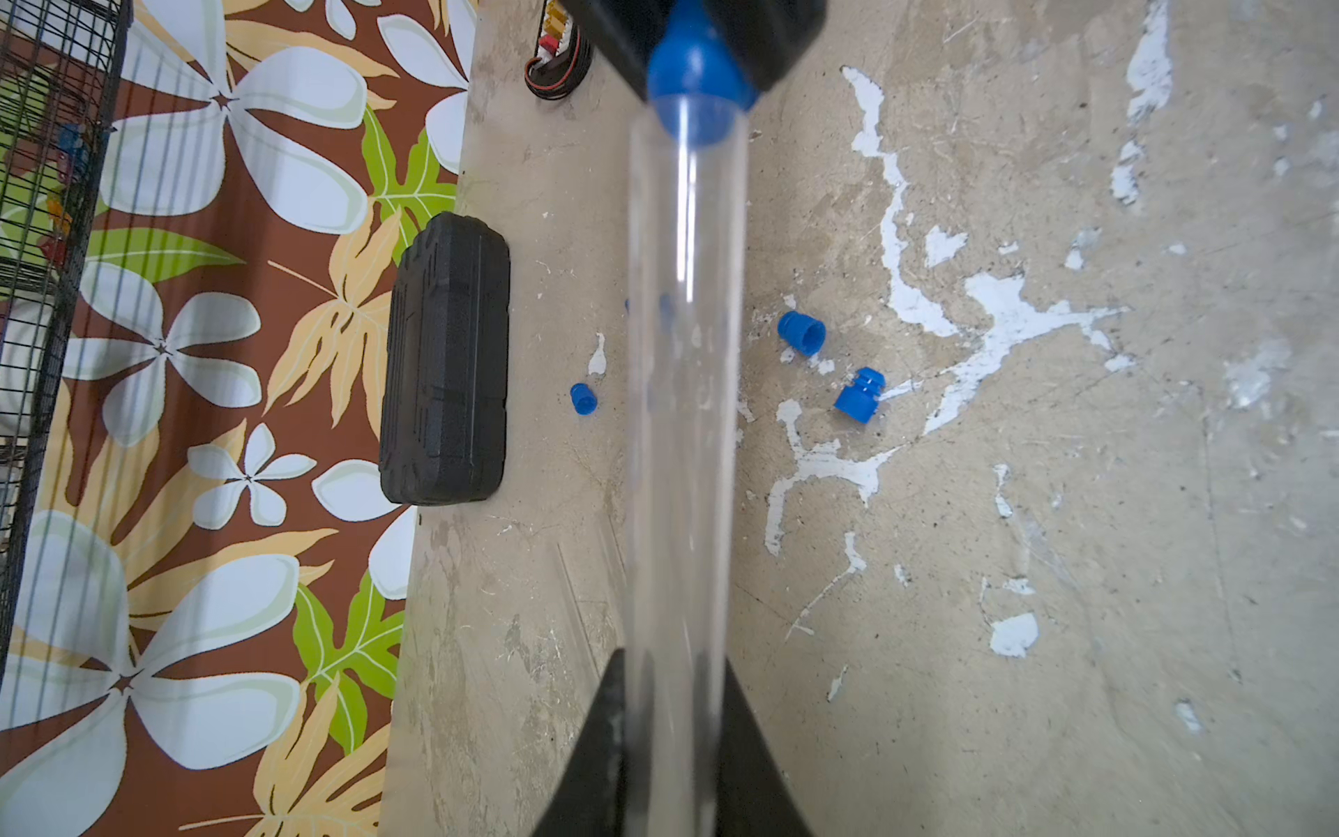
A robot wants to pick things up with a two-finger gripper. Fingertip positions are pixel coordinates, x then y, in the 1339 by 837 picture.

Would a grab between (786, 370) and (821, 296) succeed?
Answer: Yes

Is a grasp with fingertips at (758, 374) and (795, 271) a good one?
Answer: No

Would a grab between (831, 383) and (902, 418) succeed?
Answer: Yes

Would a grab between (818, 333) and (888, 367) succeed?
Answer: No

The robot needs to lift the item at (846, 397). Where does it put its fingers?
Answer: [[831, 377], [907, 415]]

